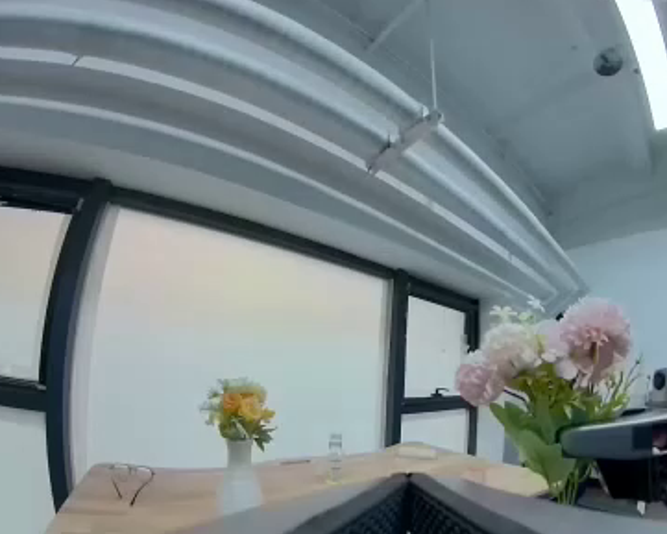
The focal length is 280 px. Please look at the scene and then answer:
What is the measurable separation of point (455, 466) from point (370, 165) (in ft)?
4.295

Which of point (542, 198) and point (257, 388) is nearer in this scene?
point (257, 388)

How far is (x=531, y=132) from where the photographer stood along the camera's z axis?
2.085 meters

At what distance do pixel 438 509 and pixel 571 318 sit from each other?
186 mm

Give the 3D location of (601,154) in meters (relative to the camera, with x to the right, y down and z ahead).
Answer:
(2.455, -1.287, 1.949)

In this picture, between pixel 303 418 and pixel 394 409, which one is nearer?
pixel 303 418

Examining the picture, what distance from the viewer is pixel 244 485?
1.514 feet

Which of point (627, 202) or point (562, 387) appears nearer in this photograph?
point (562, 387)

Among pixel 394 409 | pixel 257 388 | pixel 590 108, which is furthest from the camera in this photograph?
pixel 590 108

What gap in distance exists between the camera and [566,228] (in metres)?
2.454

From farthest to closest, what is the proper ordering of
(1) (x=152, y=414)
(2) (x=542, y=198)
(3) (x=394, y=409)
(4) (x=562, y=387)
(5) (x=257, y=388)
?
(2) (x=542, y=198) → (3) (x=394, y=409) → (1) (x=152, y=414) → (5) (x=257, y=388) → (4) (x=562, y=387)

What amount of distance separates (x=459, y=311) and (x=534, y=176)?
72.00 inches

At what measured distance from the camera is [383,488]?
0.077 metres

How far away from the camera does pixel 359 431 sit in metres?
1.414

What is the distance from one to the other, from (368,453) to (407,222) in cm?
123.3

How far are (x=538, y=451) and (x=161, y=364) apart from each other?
1.360 m

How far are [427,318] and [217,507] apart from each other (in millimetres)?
1704

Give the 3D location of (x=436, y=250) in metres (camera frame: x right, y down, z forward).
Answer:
(0.626, -0.120, 1.658)

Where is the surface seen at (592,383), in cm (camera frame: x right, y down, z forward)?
(19.6, 8.1, 14.2)

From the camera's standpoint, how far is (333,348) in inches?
59.64

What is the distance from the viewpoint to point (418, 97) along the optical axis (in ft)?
6.051

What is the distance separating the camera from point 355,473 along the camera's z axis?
78.5 cm

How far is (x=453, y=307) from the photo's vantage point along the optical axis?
2.024 metres
